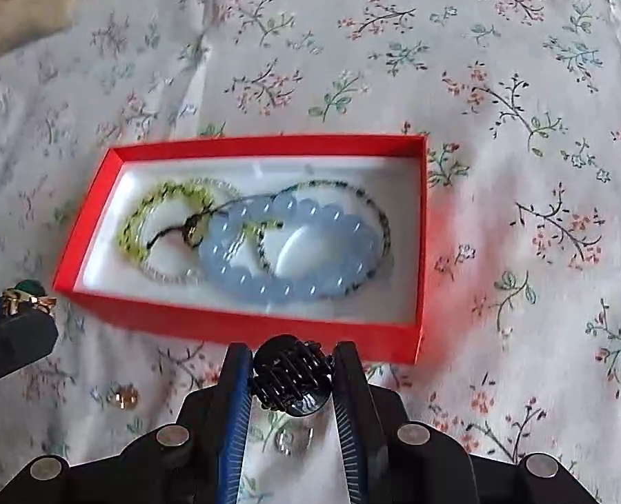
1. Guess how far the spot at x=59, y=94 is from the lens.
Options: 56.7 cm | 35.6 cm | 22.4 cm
35.6 cm
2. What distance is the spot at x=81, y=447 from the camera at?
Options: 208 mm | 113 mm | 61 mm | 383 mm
208 mm
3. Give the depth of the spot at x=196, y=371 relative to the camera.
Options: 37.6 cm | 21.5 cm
21.5 cm
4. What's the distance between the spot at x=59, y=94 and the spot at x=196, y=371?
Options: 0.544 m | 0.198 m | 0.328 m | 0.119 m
0.328 m
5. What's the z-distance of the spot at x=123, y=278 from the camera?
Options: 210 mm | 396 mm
210 mm
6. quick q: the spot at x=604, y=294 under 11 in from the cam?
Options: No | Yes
Yes
